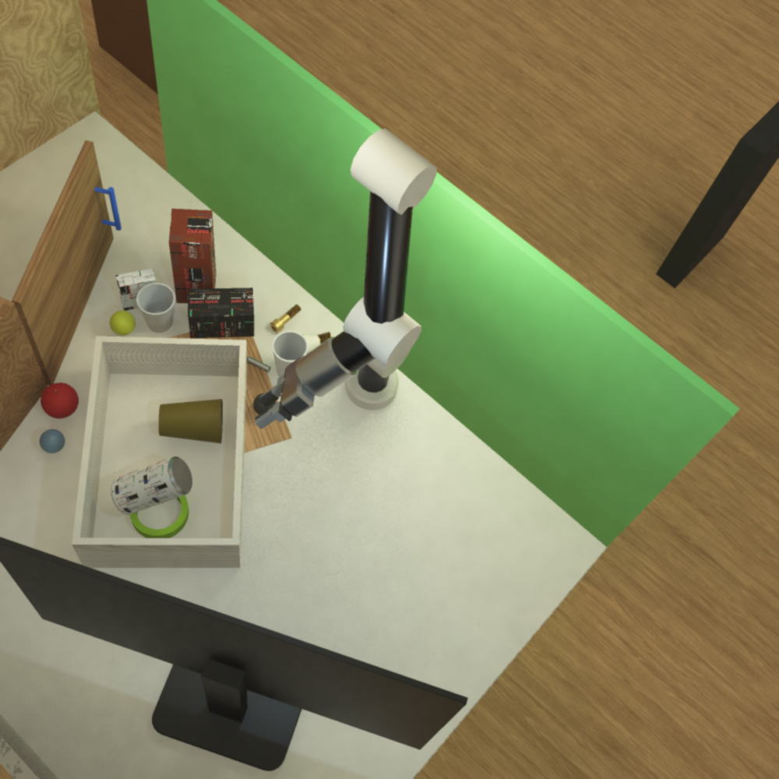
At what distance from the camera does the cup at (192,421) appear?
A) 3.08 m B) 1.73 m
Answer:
B)
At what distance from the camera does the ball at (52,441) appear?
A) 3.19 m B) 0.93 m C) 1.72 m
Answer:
C)
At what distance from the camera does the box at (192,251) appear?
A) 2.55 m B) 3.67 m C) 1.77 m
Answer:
C)
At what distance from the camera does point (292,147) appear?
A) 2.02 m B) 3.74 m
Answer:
A)
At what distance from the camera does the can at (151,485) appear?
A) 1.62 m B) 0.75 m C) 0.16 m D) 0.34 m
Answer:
A)
